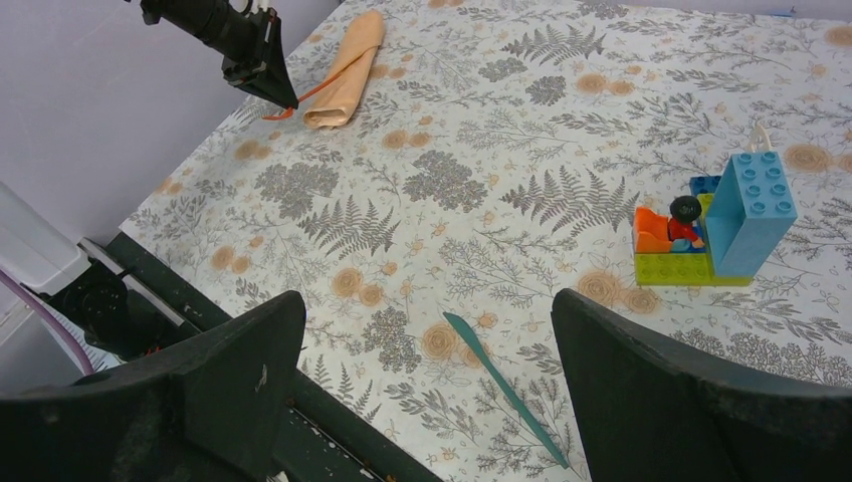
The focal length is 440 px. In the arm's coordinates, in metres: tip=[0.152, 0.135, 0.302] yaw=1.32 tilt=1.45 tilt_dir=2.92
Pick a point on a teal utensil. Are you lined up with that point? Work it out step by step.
Teal utensil: at (462, 328)
Where the gripper would land if lowered vertically: (527, 438)
Error right in the image ~ -0.054 m
Error up in the image ~ 0.111 m
Image right, in the arm's axes = (cos(yaw), sin(yaw)) = (cos(1.32), sin(1.32)) = (0.248, 0.969)
Image up, in the arm's axes = (-sin(yaw), cos(yaw)) = (-0.969, 0.248)
Move = error right * image right + error up * image up = -0.054 * (0.248, 0.969) + 0.111 * (-0.969, 0.248) = (-0.121, -0.025) m
New position = tip + move = (0.152, 0.135) + (-0.121, -0.025) = (0.031, 0.110) m
Length of the move = sqrt((-0.121)**2 + (-0.025)**2) = 0.124 m
Lined up (within 0.02 m)? 0.124 >= 0.02, so no
